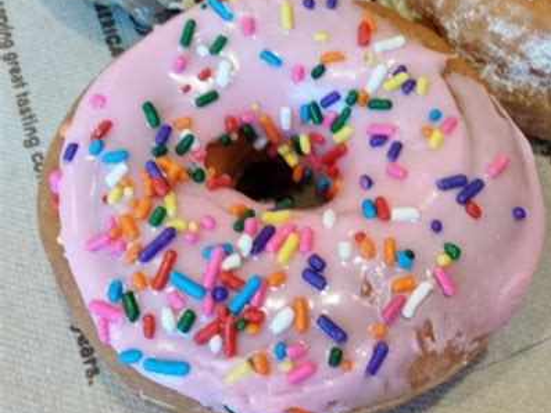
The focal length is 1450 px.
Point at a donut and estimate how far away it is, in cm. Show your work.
Location: (306, 244)
Endpoints: (43, 211), (539, 207)
Apparent size = sqrt((539 - 43)^2 + (211 - 207)^2) = 496 px
Physical size: about 9.2 cm
Distance = focal length * physical size / apparent size = 1450 * 9.2 / 496 = 26.9 cm
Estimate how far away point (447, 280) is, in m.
0.263
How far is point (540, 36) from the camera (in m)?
0.296
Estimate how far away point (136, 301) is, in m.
0.261
